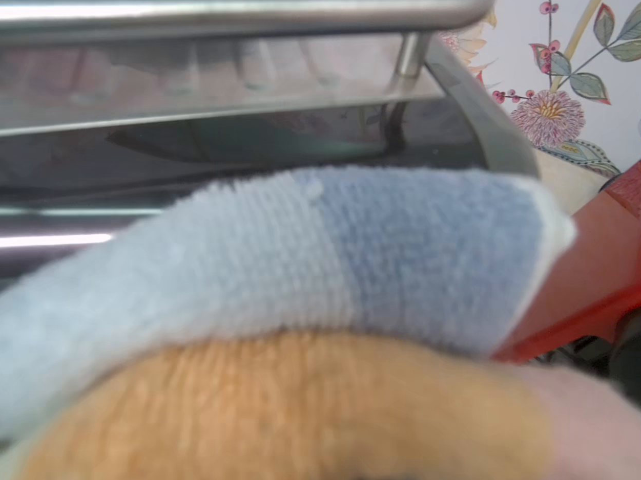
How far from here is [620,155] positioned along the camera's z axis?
19.42 inches

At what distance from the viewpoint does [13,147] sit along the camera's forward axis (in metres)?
0.07

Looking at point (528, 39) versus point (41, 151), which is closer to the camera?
point (41, 151)

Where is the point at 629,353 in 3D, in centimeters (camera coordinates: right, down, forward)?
(15.5, 5.3, 17.8)

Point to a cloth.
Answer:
[259,278]

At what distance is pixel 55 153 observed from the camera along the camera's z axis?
71 millimetres

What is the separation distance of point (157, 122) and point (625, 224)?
0.30 metres

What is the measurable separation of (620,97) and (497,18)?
0.18 m

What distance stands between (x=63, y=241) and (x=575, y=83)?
0.59m

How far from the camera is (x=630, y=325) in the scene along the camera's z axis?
0.605 feet

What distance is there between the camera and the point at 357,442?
5.5 cm

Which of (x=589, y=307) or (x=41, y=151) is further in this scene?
(x=589, y=307)

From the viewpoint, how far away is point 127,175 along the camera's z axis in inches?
2.73

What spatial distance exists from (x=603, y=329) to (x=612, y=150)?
0.41 metres

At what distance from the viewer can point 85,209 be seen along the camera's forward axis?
6.6cm

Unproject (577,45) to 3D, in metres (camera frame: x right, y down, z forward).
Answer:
(0.326, -0.231, 0.435)

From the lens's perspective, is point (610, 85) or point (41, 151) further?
point (610, 85)

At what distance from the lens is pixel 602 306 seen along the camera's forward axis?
207 millimetres
